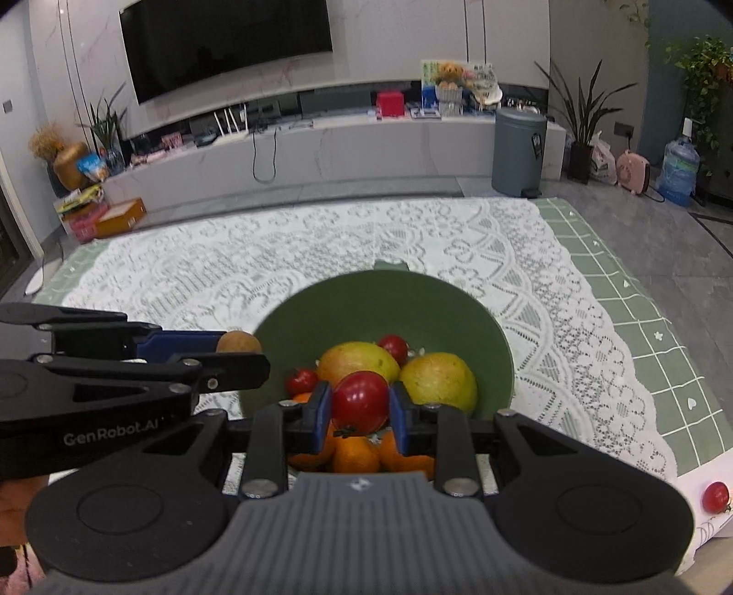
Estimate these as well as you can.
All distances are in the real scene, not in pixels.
point (345, 136) ↔ point (425, 102) distance: 0.50 metres.
point (442, 117) camera distance: 1.51 metres.
point (487, 89) z distance from camera: 1.47 metres.
